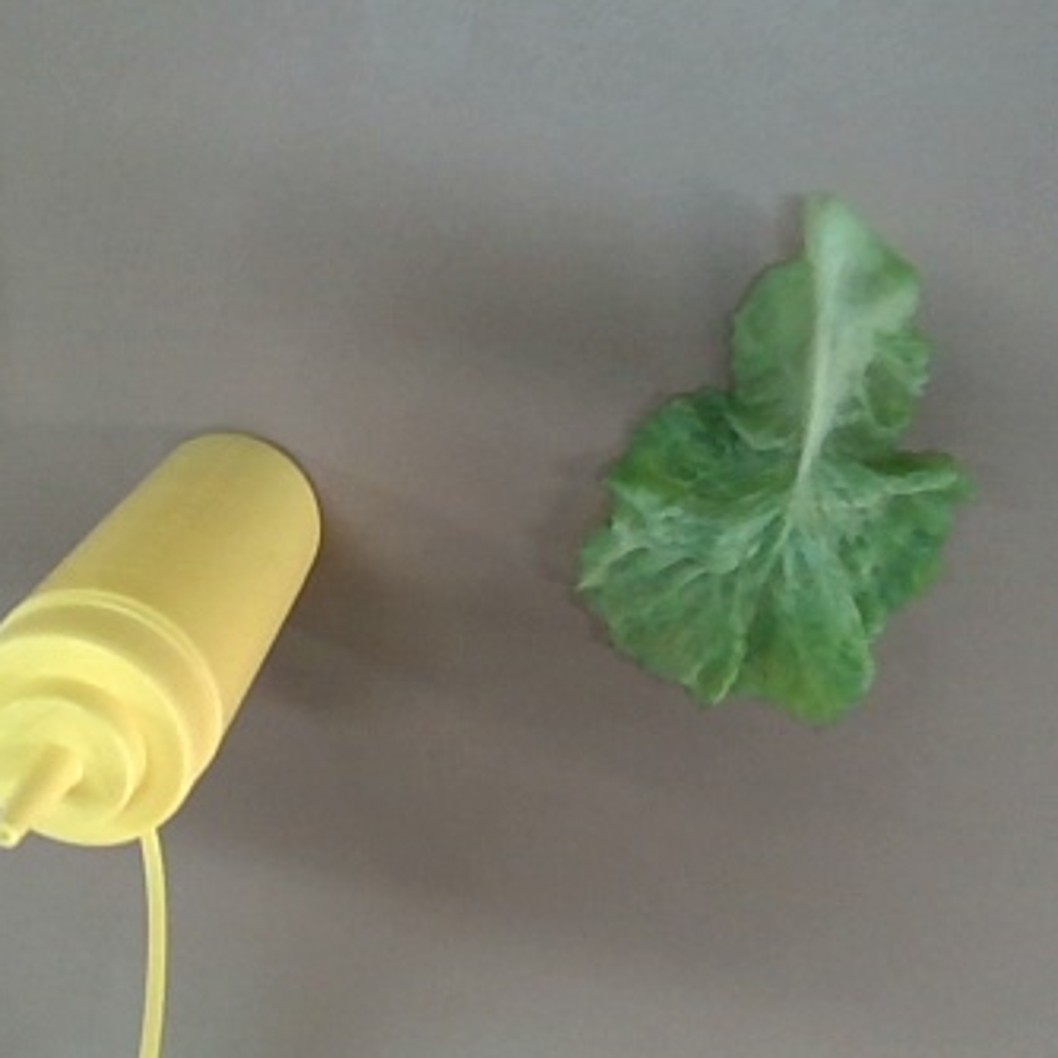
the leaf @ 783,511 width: 10.4 cm
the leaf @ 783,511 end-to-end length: 15.0 cm
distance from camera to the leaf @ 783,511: 39.9 cm
